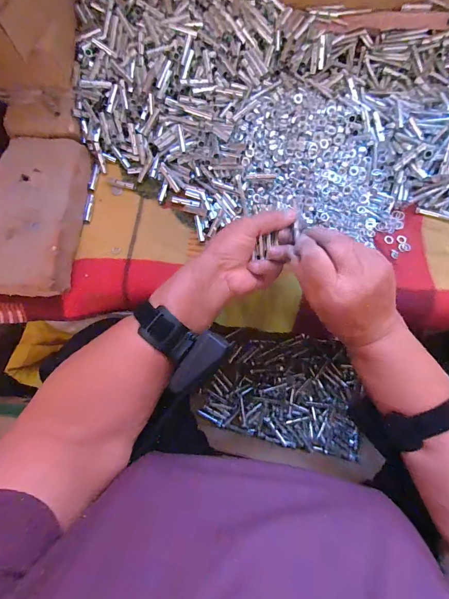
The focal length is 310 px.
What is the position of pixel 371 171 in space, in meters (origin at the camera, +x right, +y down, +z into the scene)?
(0.204, -0.177, 0.437)

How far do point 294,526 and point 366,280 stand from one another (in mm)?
207

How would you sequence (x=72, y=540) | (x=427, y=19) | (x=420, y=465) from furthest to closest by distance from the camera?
(x=427, y=19) → (x=420, y=465) → (x=72, y=540)

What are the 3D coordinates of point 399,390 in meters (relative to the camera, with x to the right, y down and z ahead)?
(0.165, 0.086, 0.301)

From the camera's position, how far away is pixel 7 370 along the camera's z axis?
0.59 m

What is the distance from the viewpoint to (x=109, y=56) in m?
0.46

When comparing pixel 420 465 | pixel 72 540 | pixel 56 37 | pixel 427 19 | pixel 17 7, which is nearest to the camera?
pixel 72 540

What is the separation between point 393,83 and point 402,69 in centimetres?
2.8

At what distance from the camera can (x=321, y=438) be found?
61.9cm

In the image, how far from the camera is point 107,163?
0.49 m

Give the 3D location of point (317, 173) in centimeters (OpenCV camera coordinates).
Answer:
(13.2, -17.8, 44.3)

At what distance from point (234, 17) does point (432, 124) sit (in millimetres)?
332

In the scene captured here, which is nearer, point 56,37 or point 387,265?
point 387,265

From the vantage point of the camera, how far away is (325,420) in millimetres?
624

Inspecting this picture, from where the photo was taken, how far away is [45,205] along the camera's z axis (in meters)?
0.42

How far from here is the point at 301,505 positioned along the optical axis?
26.7 centimetres

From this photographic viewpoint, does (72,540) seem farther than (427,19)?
No

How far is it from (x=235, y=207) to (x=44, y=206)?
10.40 inches

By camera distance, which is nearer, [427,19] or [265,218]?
[265,218]

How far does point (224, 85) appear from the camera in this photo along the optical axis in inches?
19.06

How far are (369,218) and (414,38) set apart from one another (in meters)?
0.34

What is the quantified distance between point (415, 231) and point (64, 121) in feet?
1.75

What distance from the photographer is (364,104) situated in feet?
1.48
